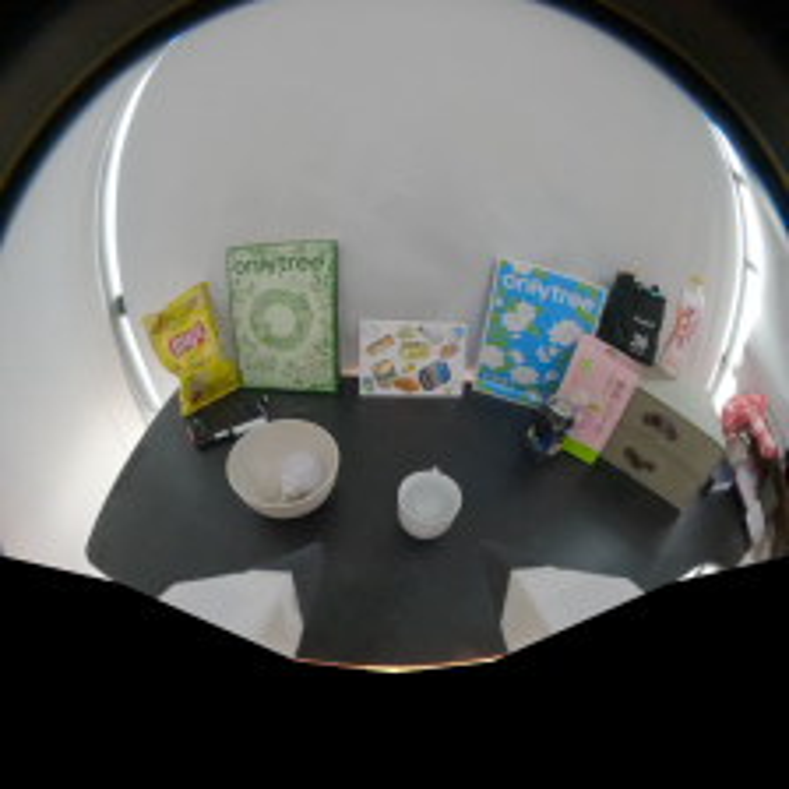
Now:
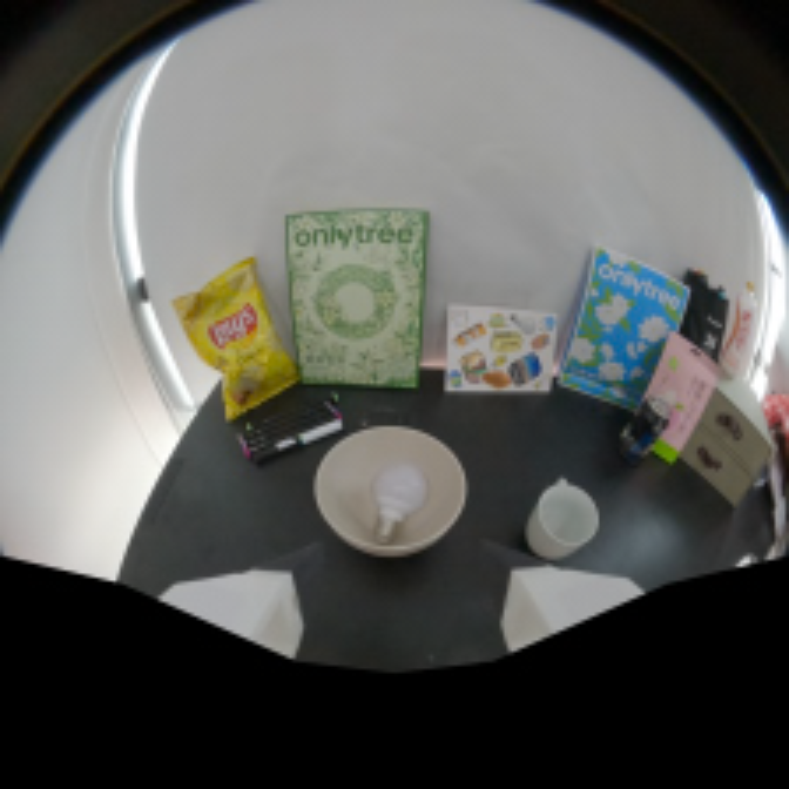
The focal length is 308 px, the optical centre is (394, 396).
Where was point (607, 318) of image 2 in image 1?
[514, 325]
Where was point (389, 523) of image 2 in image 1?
[284, 495]
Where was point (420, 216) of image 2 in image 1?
[330, 246]
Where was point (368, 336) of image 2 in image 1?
[291, 348]
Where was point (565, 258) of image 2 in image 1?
[468, 272]
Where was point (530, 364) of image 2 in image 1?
[438, 370]
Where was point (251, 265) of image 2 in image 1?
[203, 289]
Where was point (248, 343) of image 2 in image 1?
[198, 353]
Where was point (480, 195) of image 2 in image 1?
[383, 222]
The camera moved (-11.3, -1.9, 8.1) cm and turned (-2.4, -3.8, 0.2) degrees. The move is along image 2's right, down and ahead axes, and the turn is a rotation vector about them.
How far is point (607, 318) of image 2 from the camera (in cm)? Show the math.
Match in image 1: (514, 325)
Lens distortion: too large to triangulate
Depth by eye ≈ 42.6 cm
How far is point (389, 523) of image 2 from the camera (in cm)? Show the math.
Match in image 1: (284, 495)
Lens distortion: too large to triangulate
Depth by eye ≈ 31.4 cm
